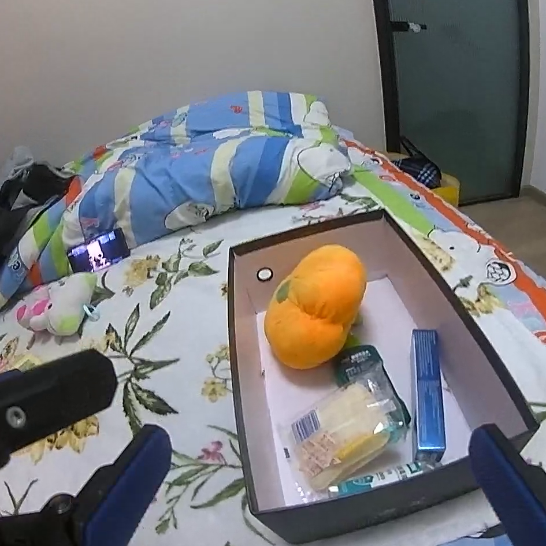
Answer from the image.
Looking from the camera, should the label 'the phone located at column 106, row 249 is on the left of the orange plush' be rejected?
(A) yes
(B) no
B
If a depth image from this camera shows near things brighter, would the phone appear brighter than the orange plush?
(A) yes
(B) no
B
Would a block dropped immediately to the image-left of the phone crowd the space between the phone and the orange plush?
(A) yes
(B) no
B
